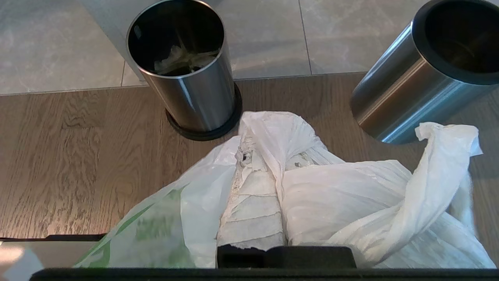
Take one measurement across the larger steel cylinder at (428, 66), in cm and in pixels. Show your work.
Real size ≈ 20.2 cm
Edge pixels: (395, 39), (472, 102)
Size in pixels = √((472 - 395)² + (102 - 39)²) = 99 px
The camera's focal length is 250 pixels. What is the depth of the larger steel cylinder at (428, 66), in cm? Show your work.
Depth = focal length × real size / size in pixels = 250 × 20.2 / 99 = 51.0 cm
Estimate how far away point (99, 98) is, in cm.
78.5
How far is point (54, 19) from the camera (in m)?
0.899
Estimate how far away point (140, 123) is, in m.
0.754
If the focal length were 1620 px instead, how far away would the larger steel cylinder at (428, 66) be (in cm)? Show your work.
Depth = focal length × real size / size in pixels = 1620 × 20.2 / 99 = 330.5 cm
